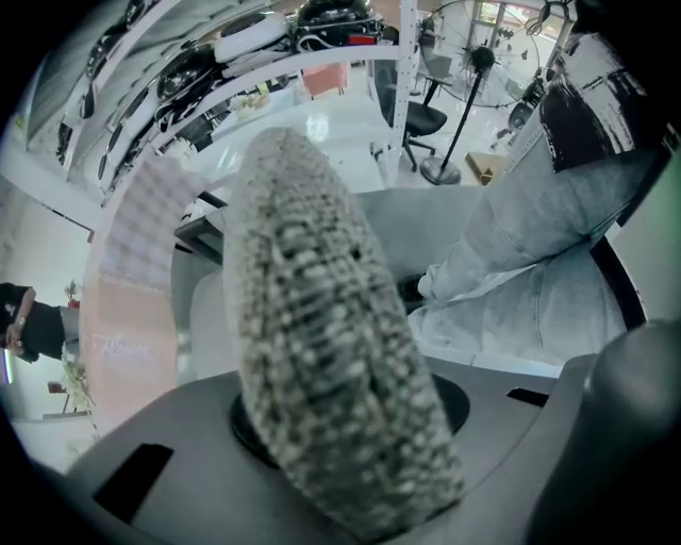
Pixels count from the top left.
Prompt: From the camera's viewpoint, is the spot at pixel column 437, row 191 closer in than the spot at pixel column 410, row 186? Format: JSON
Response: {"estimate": true}

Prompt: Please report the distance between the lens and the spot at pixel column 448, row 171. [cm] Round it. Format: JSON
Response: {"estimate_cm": 124}

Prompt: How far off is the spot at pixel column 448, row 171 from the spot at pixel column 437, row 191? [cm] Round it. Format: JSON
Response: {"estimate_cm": 68}

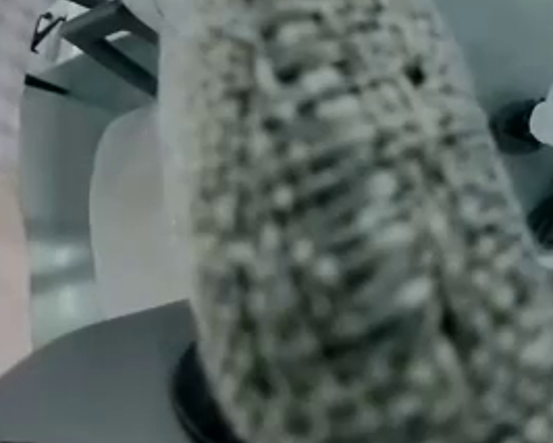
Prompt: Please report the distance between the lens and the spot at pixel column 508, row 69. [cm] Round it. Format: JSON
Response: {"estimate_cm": 58}

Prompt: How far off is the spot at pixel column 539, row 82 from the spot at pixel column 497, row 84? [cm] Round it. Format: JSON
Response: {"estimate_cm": 12}

